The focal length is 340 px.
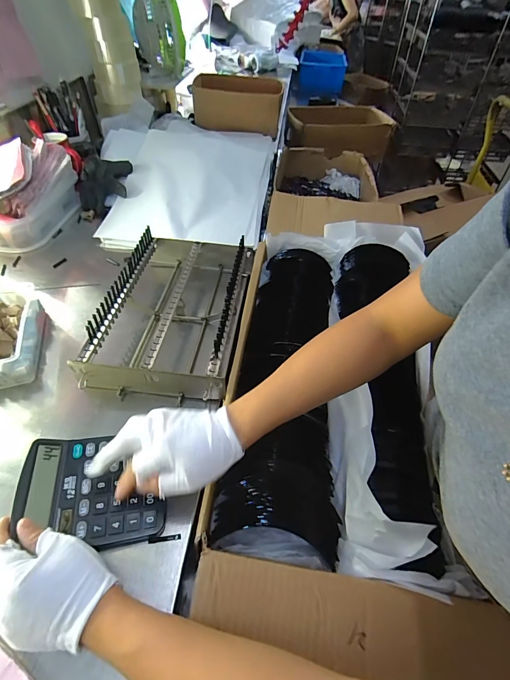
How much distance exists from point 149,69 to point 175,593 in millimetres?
1482

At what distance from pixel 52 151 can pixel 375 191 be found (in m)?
0.874

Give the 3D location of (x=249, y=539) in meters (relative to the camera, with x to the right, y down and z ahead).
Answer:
(-0.006, 0.224, 0.381)

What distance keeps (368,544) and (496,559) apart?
0.173m

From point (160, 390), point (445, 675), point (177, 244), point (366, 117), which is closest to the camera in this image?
point (445, 675)

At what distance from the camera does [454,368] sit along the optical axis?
24.9 centimetres

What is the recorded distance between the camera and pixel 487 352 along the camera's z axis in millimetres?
227

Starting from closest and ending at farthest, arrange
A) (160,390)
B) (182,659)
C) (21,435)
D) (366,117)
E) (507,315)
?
(507,315) → (182,659) → (160,390) → (21,435) → (366,117)

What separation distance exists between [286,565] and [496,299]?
0.306m

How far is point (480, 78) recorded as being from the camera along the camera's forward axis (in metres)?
1.841

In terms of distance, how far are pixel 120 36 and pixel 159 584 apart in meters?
1.133

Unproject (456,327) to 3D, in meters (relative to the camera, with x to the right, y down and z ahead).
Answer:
(0.155, -0.009, 0.260)

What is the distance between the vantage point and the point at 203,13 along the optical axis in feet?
6.207

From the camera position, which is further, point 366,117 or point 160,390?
point 366,117

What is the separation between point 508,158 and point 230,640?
257.9 centimetres

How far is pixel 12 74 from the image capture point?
2.535 ft

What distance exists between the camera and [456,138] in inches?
78.84

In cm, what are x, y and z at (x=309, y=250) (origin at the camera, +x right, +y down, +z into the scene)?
(11.6, -18.8, 71.6)

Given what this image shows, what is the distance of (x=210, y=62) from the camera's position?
189.7 centimetres

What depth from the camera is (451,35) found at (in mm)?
1700

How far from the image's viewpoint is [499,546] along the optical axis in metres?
0.195

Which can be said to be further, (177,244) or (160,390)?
(177,244)
